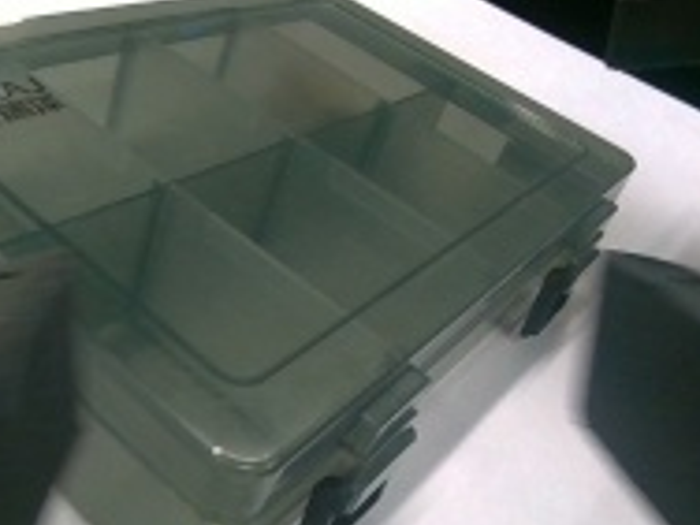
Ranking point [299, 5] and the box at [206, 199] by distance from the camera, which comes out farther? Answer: Point [299, 5]
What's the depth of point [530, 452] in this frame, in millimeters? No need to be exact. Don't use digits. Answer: Two hundred thirteen millimetres
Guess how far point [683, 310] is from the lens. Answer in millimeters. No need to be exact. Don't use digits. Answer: Eighty-seven millimetres
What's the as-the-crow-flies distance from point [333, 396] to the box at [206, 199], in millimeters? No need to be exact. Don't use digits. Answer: Sixty-seven millimetres
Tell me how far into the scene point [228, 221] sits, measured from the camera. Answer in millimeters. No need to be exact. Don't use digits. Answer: One hundred eighty-seven millimetres
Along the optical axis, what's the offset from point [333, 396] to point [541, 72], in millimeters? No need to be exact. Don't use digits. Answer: Three hundred twenty-seven millimetres
